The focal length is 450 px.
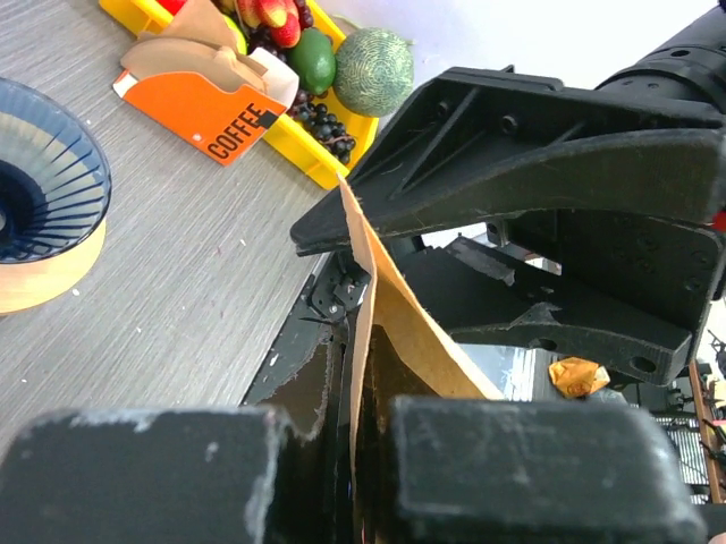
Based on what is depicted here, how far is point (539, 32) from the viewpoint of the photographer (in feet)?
2.091

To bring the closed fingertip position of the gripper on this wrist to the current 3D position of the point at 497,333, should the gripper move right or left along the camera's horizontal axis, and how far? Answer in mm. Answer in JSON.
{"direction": "right", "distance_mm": 53}

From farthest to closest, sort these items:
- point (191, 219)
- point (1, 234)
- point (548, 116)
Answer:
point (191, 219) > point (1, 234) > point (548, 116)

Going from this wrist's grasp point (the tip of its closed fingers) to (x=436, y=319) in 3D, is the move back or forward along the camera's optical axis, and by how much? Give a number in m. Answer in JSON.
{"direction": "forward", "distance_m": 0.022}

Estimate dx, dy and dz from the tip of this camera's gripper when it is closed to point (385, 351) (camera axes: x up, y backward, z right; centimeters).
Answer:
(-0.1, 4.0, 0.8)

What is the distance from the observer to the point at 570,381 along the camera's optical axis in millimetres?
3023

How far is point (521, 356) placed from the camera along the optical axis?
96.2cm

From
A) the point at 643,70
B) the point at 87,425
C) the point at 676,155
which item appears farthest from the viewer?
the point at 643,70

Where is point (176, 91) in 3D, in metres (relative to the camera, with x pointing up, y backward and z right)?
(0.185, -0.447, -0.190)

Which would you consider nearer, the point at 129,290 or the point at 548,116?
the point at 548,116

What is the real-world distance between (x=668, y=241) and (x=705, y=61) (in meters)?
0.077

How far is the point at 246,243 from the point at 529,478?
0.524 meters

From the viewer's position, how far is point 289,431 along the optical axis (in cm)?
4.0

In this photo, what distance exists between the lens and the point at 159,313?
0.433 metres

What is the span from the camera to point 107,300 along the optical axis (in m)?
0.402

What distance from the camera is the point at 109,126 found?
44.7cm

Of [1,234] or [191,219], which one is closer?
[1,234]

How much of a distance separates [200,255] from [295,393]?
43.4 centimetres

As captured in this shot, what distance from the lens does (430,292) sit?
18.1 cm

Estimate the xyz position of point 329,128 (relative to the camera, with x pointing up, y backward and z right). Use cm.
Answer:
(20.7, -63.0, -4.9)

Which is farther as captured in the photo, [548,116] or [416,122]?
[416,122]

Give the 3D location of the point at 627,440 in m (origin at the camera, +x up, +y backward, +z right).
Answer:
(-0.012, -0.033, 0.020)

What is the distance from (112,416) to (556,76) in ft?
2.562

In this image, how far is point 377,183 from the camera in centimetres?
15.3

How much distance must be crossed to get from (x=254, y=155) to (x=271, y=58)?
13.7 cm

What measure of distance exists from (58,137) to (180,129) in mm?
267

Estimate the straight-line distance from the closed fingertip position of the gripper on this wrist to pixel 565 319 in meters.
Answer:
0.075
